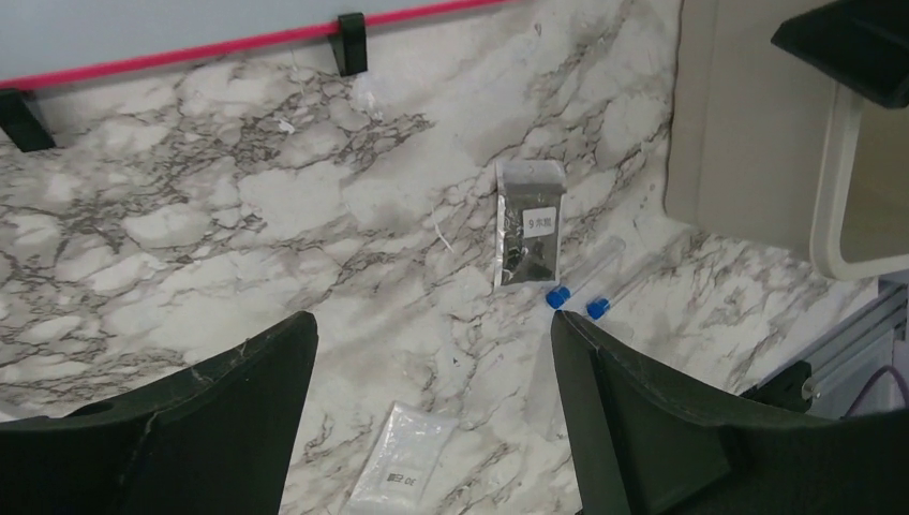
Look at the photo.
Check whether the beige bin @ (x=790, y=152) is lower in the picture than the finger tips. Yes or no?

No.

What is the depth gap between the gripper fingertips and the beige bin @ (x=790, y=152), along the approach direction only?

6.0 in.

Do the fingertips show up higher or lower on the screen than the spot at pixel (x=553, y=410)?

Higher.

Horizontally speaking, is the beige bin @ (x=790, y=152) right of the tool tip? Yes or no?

yes

